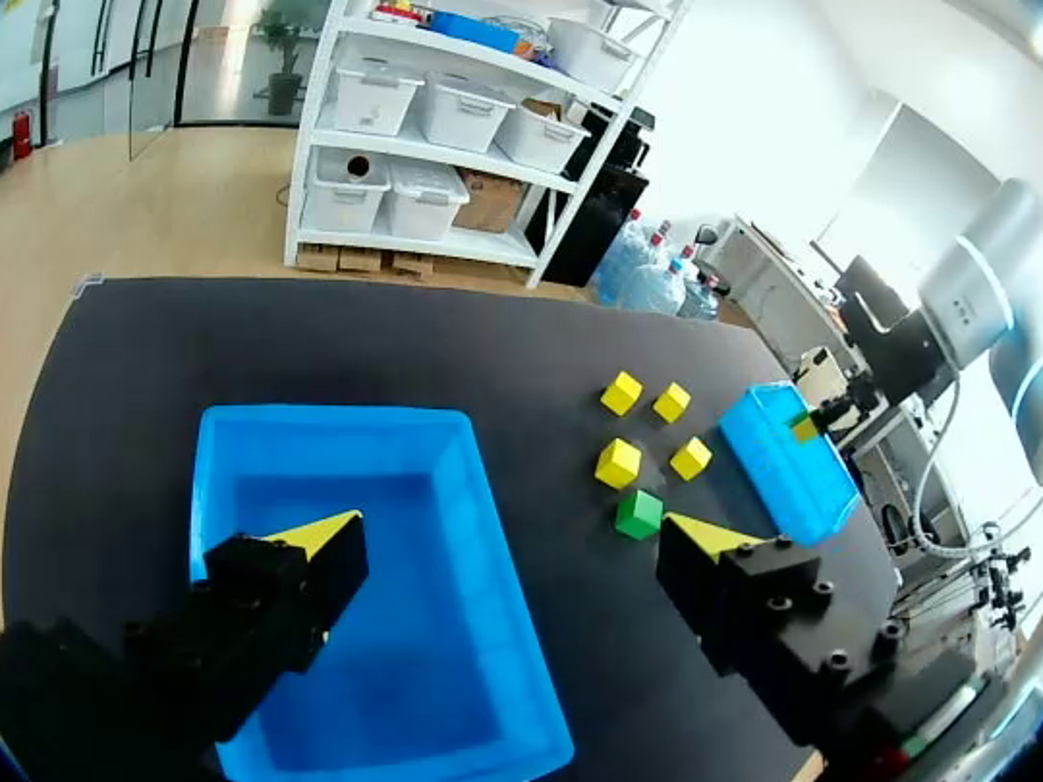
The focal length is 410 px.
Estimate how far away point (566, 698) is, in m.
0.214
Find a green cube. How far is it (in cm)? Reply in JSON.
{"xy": [640, 512], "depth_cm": 31.7}
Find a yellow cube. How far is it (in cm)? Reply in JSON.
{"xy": [619, 460], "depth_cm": 34.7}
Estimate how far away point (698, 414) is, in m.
0.502
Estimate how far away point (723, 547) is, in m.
0.078
